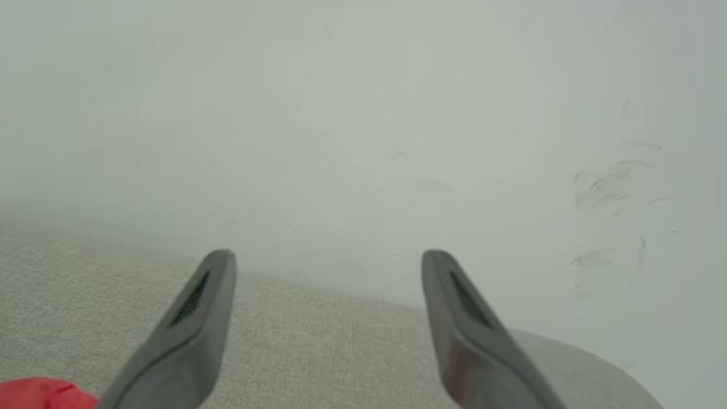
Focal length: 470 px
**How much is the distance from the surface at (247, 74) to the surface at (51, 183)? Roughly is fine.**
29 cm

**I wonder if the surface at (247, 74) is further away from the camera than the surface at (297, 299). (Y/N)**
Y

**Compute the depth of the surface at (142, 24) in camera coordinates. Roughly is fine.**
49 cm

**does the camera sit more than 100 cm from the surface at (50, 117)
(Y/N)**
N

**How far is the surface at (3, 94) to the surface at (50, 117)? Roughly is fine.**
6 cm

